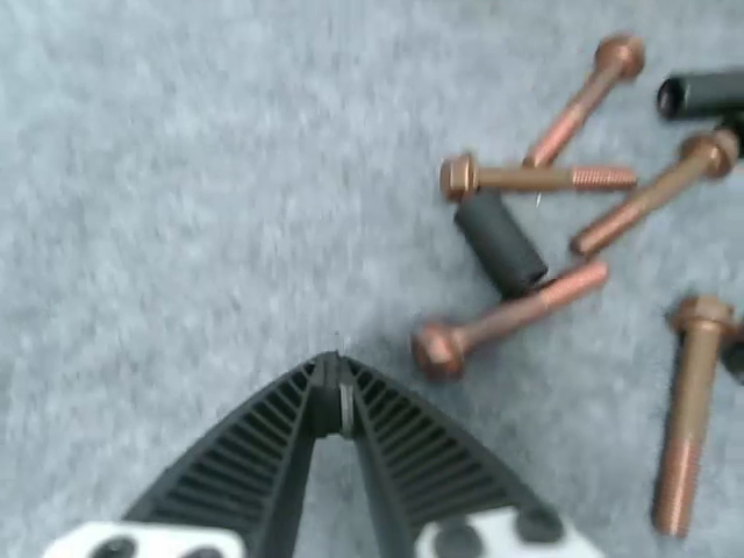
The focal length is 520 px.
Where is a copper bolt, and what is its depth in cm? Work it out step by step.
Location: (703, 319)
Opposite edges: (656, 526), (709, 297)
Size in pixels = sqrt((709 - 656)^2 + (526 - 297)^2) = 235 px
True size ≈ 7.3 cm
Distance = focal length * true size / size in pixels = 520 * 7.3 / 235 = 16.2 cm
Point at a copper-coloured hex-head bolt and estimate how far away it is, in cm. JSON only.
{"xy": [621, 52], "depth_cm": 21.6}
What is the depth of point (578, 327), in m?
0.182
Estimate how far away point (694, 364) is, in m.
0.167
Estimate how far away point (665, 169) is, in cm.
21.0
